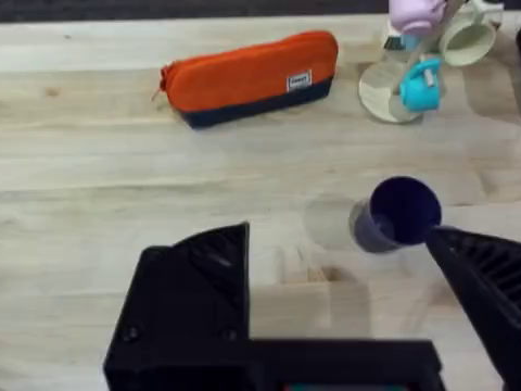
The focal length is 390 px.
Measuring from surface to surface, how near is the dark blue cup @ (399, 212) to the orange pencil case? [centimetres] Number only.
16.7
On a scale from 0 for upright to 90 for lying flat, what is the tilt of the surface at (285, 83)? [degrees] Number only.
23
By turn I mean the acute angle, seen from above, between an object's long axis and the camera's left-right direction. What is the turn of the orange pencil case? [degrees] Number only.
14
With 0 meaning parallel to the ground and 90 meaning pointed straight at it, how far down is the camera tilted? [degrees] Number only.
71
